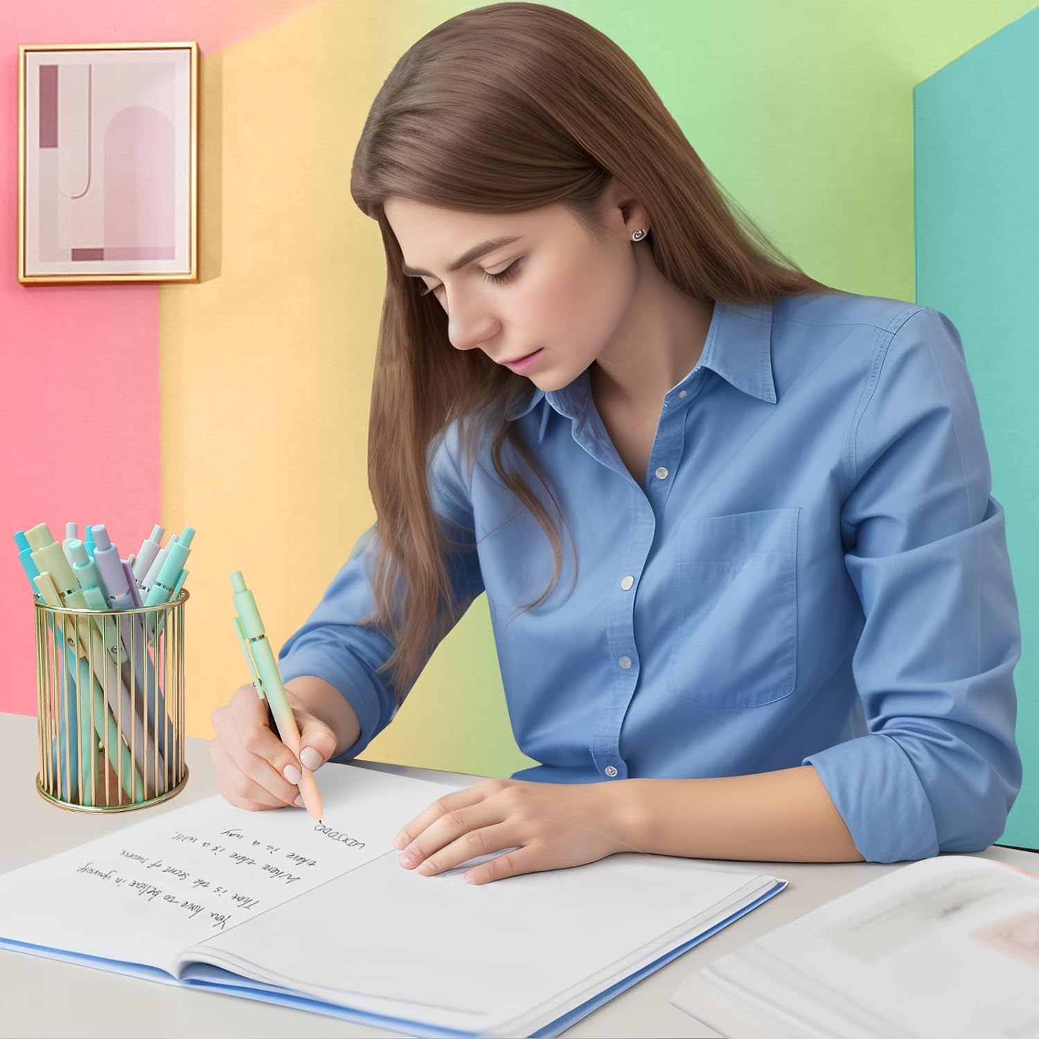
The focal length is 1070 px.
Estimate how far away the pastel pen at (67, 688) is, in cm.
84.2
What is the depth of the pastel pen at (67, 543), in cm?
85.8
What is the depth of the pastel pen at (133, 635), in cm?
83.5
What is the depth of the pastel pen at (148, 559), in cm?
88.1
